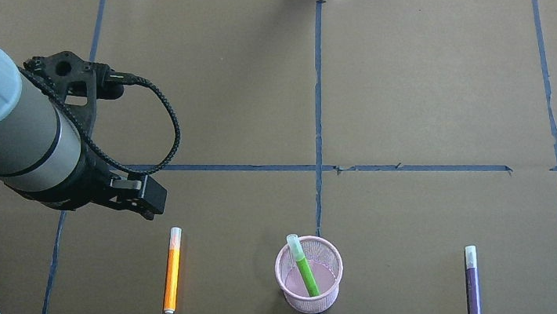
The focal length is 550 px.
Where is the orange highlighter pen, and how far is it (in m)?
(170, 301), 0.809 m
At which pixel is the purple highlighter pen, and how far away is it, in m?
(471, 256), 0.839 m
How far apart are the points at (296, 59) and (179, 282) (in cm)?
44.3
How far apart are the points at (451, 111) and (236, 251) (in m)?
0.434
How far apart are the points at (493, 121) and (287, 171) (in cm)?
36.0
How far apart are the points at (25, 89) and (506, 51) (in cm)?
82.9
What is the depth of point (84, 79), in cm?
50.0
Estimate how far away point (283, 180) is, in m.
0.890
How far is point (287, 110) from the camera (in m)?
0.936
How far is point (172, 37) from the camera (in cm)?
98.8
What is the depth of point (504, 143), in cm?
91.9
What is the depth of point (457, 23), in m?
1.004
